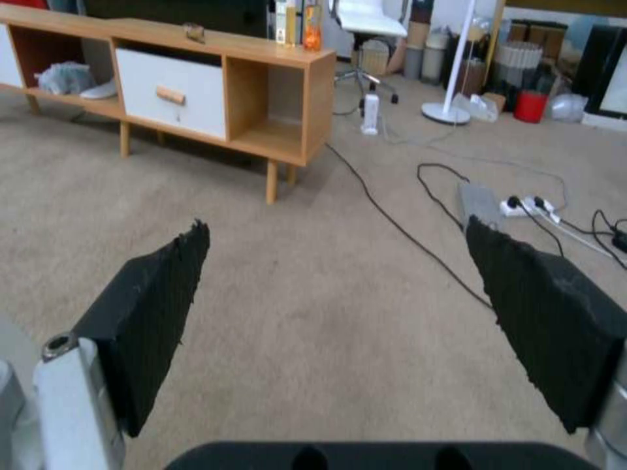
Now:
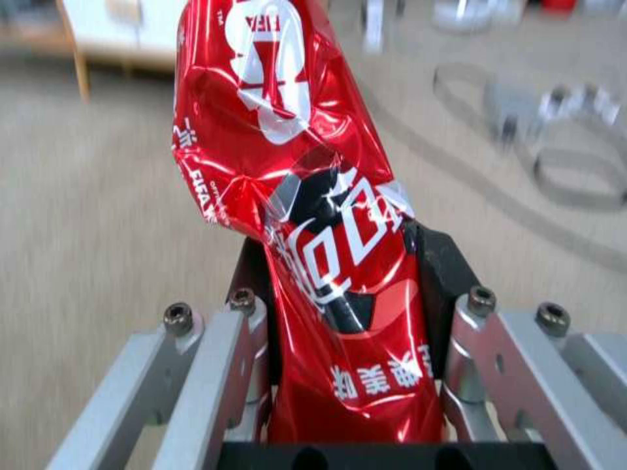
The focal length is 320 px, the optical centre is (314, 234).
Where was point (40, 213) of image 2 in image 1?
[87, 253]
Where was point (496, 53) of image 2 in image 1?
[471, 154]
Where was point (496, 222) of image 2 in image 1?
[453, 304]
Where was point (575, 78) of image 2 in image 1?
[534, 183]
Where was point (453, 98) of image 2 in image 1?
[431, 192]
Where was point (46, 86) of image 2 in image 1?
[85, 137]
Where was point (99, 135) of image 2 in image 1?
[133, 189]
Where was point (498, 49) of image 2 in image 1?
[474, 151]
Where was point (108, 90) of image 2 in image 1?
[139, 148]
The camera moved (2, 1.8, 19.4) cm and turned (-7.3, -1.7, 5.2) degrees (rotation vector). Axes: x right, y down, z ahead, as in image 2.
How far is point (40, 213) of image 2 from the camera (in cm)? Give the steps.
Same point in image 1: (87, 253)
Lens distortion: small
With the camera's turn undone = (87, 253) rotated by (7.3, 1.7, -5.2) degrees = (102, 232)
Parallax in x = 102 − 40 = 62 px
Pixels from centre = 102 − 314 = -212 px
Depth = (focal length × move right − pixels from centre × move ahead) ÷ parallax = (320 × 2 − (-212) × 19.4) ÷ 62 = (640 − (-4112.8)) ÷ 62 = 4752.8 ÷ 62 = 76.7 cm
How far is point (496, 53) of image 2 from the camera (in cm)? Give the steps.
Same point in image 1: (471, 154)
Lens distortion: small, but non-square pixels can throw off triangulation
Estimated depth ≈ 173.5 cm
